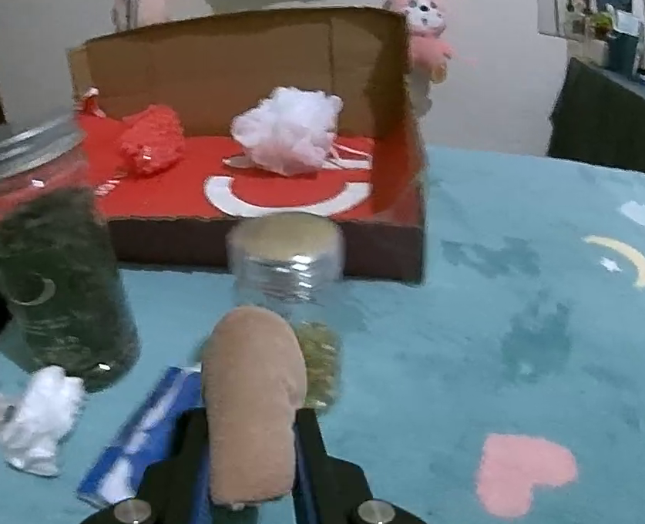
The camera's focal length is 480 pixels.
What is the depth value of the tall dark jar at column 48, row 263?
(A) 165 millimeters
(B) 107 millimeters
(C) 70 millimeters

(A) 165 millimeters

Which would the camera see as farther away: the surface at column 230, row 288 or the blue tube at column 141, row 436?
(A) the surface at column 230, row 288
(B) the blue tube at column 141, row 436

(A) the surface at column 230, row 288

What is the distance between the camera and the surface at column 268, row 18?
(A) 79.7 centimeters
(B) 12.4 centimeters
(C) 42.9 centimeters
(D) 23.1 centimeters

(C) 42.9 centimeters

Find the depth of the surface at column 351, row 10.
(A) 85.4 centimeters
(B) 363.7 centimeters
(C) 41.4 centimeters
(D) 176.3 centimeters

(C) 41.4 centimeters

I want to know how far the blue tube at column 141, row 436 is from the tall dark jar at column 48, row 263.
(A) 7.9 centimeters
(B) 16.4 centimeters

(A) 7.9 centimeters

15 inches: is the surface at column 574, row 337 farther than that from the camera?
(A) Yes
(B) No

(B) No

